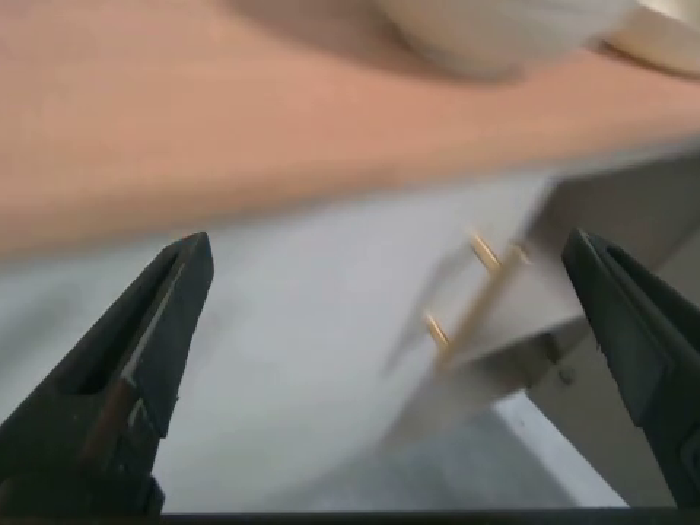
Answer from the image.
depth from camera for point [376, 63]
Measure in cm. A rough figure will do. Close to 21 cm.
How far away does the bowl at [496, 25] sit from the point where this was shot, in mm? 192 mm or so.
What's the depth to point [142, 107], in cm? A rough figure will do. 15 cm or so.
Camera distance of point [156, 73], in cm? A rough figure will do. Point [156, 73] sits about 17 cm away.
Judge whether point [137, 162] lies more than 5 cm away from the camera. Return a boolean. true
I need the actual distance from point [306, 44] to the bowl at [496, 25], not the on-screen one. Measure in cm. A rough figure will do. Roughly 8 cm in a straight line.
